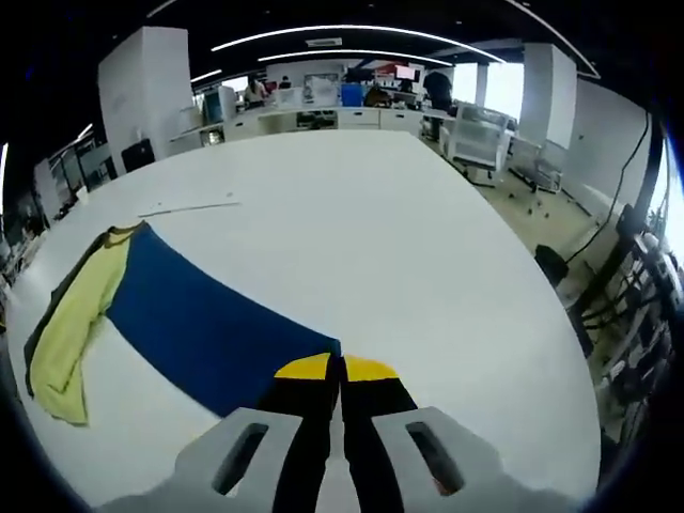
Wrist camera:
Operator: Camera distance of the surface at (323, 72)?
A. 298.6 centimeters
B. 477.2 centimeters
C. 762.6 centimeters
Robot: B
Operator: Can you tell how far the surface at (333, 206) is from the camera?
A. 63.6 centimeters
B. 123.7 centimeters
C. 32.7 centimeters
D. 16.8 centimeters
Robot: C
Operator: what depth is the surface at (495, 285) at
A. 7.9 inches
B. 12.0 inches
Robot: A
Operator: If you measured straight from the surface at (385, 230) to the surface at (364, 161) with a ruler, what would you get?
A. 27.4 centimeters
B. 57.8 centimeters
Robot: A
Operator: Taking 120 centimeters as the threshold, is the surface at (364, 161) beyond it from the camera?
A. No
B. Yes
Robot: A
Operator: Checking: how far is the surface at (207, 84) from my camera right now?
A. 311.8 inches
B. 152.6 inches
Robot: B
